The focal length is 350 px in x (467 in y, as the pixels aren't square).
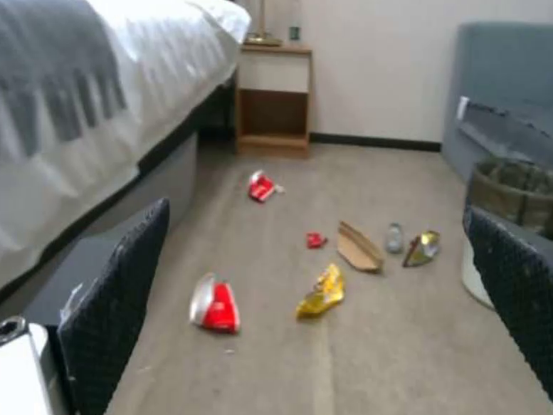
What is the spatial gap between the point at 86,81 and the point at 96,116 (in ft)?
0.168

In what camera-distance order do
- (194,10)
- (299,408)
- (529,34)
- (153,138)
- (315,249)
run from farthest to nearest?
(529,34)
(194,10)
(315,249)
(153,138)
(299,408)

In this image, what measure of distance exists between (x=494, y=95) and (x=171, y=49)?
66.47 inches

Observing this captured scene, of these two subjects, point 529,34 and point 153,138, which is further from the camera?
point 529,34

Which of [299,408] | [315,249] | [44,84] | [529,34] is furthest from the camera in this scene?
[529,34]

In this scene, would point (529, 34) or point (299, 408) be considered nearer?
point (299, 408)

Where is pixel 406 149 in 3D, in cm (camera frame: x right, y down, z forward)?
(80.6, -27.0, 217.1)

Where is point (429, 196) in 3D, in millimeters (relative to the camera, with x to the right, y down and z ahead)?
(686, -37, 1573)

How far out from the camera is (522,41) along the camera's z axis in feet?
5.852

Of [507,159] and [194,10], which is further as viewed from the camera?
[194,10]

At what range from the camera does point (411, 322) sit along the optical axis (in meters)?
0.880

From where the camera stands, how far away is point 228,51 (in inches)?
60.79

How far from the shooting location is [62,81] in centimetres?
56.5

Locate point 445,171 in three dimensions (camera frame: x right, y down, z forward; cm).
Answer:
(90.0, -14.1, 187.1)

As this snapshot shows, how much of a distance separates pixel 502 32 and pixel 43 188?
2.082 m

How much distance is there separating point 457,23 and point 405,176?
29.12 inches

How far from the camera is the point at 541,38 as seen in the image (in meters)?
1.765

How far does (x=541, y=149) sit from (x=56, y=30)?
1.323 m

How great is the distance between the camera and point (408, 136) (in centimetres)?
213.8

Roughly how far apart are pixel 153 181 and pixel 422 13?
5.322 feet

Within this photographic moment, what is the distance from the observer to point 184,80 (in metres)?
1.111

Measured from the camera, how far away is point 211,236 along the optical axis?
116.1 centimetres

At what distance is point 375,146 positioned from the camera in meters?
2.182
